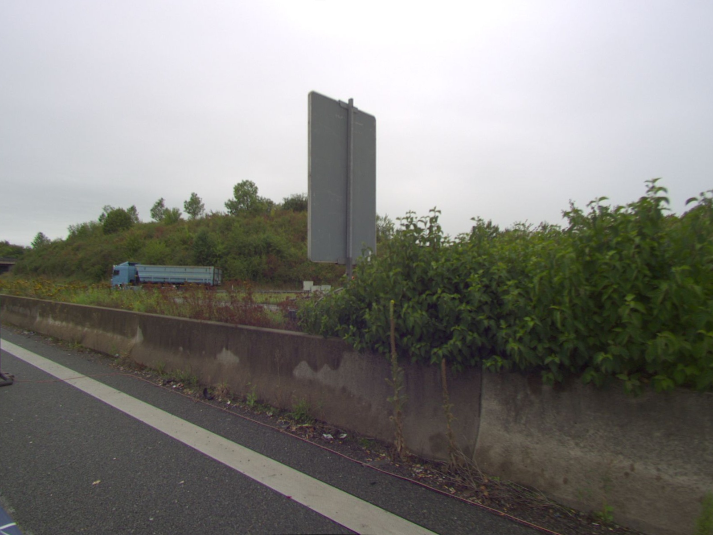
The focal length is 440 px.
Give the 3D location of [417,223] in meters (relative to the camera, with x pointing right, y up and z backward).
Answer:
(0.53, 0.37, -3.91)

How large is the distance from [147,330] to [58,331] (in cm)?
438

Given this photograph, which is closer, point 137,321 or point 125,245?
point 137,321

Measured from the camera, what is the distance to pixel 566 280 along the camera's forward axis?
288 cm

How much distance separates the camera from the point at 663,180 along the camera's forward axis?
285 cm

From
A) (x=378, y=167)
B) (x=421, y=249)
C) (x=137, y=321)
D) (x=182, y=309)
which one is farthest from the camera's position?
(x=182, y=309)

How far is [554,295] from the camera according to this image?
117 inches

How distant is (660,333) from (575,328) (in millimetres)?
553

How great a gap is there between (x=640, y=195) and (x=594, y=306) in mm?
772

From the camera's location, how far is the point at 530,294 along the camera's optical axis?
3.06m

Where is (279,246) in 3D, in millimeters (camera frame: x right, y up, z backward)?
(-11778, 3058, -66912)

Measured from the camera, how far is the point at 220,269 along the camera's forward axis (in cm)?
5330

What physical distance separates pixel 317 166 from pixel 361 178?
2.69ft

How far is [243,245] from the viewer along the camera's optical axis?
65.9 metres

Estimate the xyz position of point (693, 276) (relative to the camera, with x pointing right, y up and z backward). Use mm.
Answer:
(1909, -47, -2686)

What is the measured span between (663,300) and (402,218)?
191 cm

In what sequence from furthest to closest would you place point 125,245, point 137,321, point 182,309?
1. point 125,245
2. point 182,309
3. point 137,321

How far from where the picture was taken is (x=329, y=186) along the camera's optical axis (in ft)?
17.7

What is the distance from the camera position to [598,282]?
2736 millimetres

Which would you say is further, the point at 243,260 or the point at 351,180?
the point at 243,260

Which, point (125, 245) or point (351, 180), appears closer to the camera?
point (351, 180)

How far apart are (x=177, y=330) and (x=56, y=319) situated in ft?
19.1

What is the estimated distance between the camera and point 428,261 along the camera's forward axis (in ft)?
12.0
